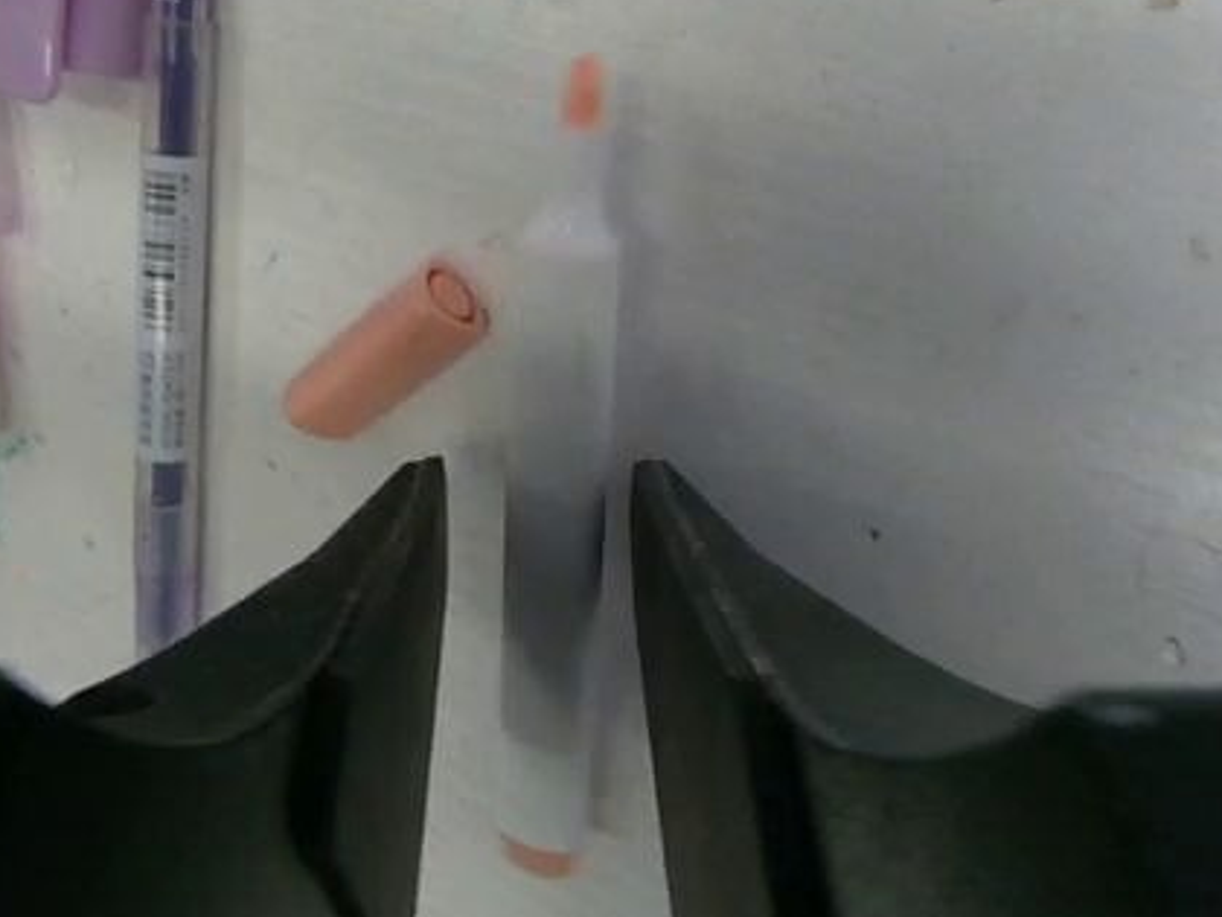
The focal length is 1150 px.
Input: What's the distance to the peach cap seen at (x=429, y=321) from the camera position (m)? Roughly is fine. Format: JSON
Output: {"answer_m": 0.16}
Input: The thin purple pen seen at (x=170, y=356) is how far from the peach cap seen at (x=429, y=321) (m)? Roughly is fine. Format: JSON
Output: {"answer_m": 0.05}
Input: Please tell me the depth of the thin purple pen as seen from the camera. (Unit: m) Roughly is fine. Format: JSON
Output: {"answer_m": 0.18}
